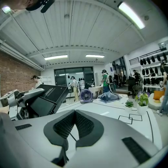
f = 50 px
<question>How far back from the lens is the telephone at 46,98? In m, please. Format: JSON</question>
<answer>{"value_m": 0.134}</answer>
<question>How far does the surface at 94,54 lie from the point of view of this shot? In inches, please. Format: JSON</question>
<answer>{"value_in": 104.8}</answer>
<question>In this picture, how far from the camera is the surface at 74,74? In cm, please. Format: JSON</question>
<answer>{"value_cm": 421.7}</answer>
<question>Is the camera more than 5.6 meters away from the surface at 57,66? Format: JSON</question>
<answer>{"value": false}</answer>
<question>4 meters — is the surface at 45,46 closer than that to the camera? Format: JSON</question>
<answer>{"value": true}</answer>
